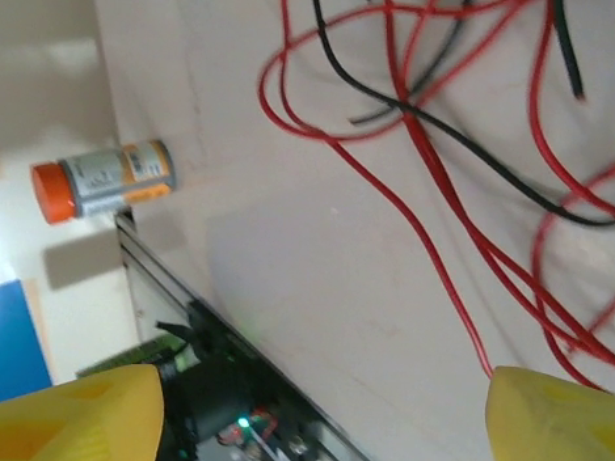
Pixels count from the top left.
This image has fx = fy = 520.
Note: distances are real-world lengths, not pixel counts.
As the crow flies, the spot at pixel column 64, row 414 to the spot at pixel column 32, row 5 is 58.7 centimetres.
The picture puts the spot at pixel column 32, row 5 at a depth of 53.3 centimetres.
The spot at pixel column 404, row 305 and the spot at pixel column 432, row 122 sit about 10.2 centimetres from each other.
Of the spot at pixel column 554, row 290 and the spot at pixel column 349, row 43, the camera is closer to the spot at pixel column 554, row 290.
Looking through the camera, the spot at pixel column 432, row 122 is about 21.2 centimetres away.
